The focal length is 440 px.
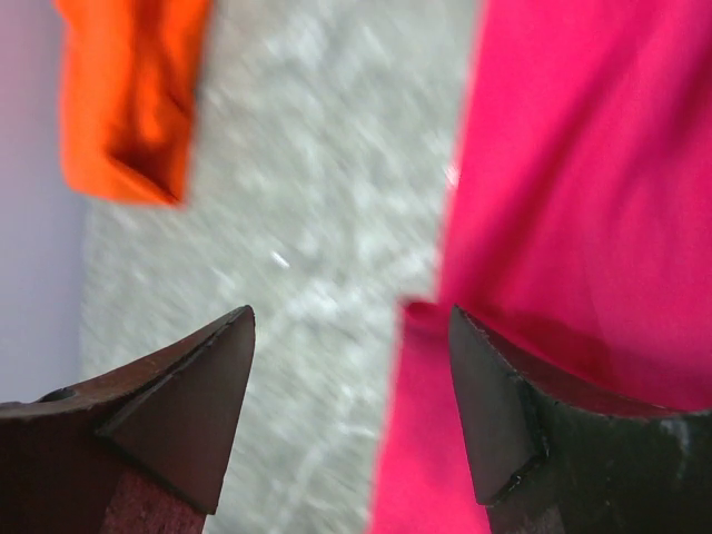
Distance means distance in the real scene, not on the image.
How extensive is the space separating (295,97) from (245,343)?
0.157m

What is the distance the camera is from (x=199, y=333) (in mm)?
117

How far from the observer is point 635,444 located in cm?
4.6

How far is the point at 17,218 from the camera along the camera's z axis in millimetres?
461

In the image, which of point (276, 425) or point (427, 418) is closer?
point (427, 418)

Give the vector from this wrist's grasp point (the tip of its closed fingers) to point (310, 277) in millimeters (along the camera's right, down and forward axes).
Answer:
(-24, -11, 92)

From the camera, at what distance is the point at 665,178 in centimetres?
12.1

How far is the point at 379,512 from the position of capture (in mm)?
199

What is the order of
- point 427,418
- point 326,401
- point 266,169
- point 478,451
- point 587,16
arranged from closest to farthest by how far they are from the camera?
point 478,451
point 587,16
point 427,418
point 326,401
point 266,169

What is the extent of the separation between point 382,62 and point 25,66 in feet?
1.389

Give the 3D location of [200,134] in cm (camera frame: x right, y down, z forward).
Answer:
(-11.5, -9.2, 30.6)

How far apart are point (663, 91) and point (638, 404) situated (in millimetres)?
94

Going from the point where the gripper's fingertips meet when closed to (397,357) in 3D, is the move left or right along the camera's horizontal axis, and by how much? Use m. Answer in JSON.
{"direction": "right", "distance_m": 0.020}

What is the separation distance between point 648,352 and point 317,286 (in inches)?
6.15

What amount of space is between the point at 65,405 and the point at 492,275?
13.5 centimetres

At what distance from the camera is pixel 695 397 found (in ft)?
0.391

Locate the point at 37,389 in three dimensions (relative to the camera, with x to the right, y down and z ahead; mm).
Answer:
(-399, 153, 527)

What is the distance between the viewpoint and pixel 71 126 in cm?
37.2

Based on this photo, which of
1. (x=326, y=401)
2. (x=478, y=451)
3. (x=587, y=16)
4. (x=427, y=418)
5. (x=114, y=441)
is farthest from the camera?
(x=326, y=401)

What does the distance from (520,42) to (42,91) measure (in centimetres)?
49.3

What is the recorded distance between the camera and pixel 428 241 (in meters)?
0.191

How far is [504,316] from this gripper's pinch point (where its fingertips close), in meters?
0.057

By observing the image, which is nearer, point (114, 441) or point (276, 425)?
point (114, 441)

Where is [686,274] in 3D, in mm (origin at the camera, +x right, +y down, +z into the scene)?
(89, 3, 119)

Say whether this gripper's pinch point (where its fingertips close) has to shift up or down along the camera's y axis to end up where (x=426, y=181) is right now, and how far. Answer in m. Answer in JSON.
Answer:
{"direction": "up", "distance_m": 0.054}

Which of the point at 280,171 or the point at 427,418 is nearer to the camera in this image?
the point at 427,418

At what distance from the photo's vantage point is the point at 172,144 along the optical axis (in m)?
0.308
